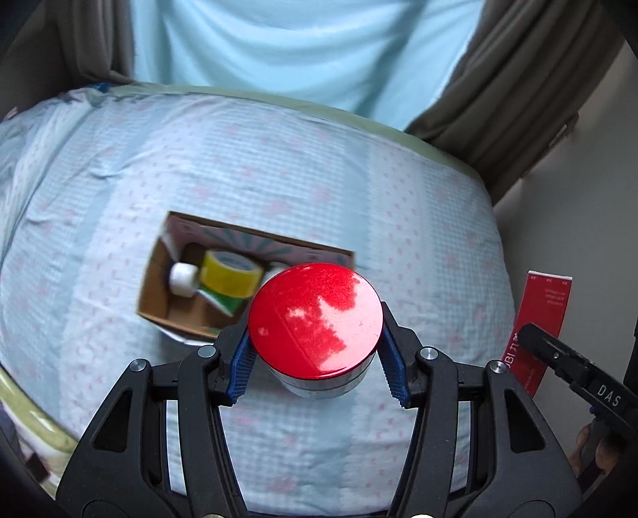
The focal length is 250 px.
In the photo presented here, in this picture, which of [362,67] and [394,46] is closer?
[394,46]

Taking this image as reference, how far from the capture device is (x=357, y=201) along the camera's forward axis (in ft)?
1.969

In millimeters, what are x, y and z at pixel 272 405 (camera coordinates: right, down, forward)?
(-82, 278, 359)

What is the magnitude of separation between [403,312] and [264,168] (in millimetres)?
468

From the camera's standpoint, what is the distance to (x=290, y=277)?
0.356 ft

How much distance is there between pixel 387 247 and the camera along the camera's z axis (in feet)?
1.863

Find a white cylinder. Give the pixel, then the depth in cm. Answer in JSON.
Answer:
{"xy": [182, 279], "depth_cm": 36.0}

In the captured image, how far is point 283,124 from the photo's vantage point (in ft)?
2.135

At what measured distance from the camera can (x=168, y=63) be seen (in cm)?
64.8

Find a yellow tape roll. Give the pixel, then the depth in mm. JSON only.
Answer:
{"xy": [229, 276], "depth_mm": 362}

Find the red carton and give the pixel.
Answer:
(542, 323)

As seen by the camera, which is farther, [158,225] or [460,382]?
[158,225]

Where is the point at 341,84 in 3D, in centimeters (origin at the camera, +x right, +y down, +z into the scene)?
(8.1, -60.5, 77.5)

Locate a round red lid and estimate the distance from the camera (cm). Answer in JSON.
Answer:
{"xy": [314, 318], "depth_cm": 9.5}

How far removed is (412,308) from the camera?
0.518m

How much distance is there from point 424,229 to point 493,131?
0.489 metres

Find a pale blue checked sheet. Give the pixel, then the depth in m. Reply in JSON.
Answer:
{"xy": [278, 167], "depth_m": 0.579}

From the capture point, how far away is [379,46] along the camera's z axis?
0.617m

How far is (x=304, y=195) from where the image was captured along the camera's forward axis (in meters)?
0.565

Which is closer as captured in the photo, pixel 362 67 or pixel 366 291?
pixel 366 291

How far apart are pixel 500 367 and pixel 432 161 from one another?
32.85 inches

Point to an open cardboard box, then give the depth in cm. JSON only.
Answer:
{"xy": [159, 287], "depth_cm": 34.7}

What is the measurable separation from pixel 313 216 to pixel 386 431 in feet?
1.620
